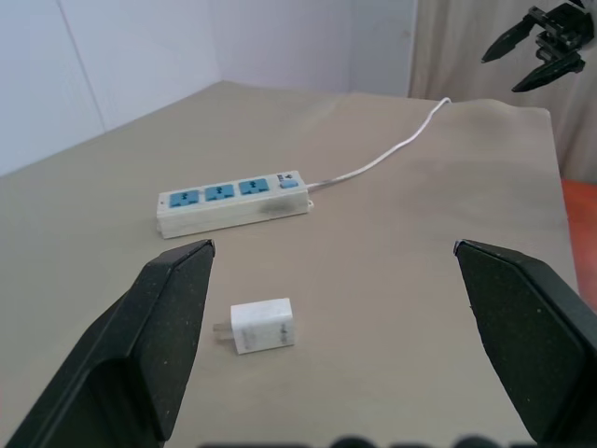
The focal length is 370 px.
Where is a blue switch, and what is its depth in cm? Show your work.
Pixel: (187, 198)
Edges: (170, 201), (197, 196)
Apparent size = √((197 − 170)² + (201 − 196)²) = 27 px
Actual size ≈ 3.0 cm
Distance from the camera = focal length × actual size / apparent size = 370 × 3.0 / 27 = 41.1 cm
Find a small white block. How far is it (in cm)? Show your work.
Pixel: (262, 324)
Edges: (233, 330), (292, 321)
Apparent size = √((292 − 233)² + (330 − 321)²) = 60 px
Actual size ≈ 4.2 cm
Distance from the camera = focal length × actual size / apparent size = 370 × 4.2 / 60 = 25.9 cm
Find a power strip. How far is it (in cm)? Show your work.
Pixel: (264, 198)
Edges: (156, 217), (307, 189)
Apparent size = √((307 − 156)² + (217 − 189)²) = 154 px
Actual size ≈ 16.3 cm
Distance from the camera = focal length × actual size / apparent size = 370 × 16.3 / 154 = 39.2 cm
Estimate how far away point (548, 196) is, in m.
0.44
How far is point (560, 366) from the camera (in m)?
0.06
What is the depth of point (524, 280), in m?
0.07
